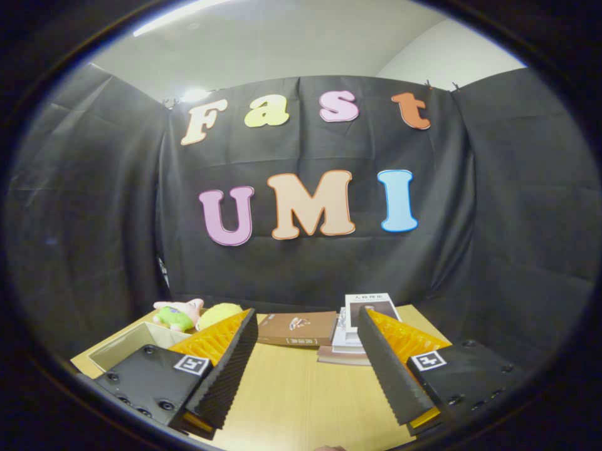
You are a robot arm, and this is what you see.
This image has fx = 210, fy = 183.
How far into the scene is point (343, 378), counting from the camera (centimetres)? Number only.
36.8
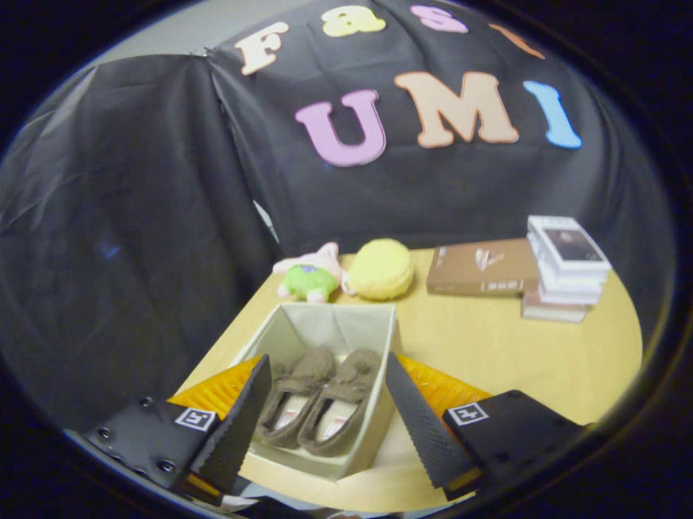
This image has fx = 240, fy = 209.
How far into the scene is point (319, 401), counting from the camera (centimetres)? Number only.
33.1
